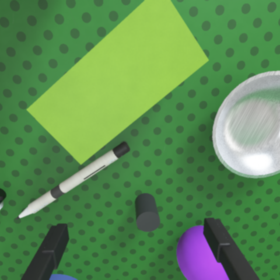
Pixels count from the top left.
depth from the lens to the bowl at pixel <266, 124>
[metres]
0.188 metres, roughly.

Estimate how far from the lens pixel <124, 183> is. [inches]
Estimated at 7.8 inches.

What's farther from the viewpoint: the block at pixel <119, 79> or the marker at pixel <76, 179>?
It's the marker.

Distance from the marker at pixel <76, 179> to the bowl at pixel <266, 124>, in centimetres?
Close to 19.1 centimetres.

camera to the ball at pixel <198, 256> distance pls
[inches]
Around 6.9 inches.

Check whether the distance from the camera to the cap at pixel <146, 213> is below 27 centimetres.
Yes.

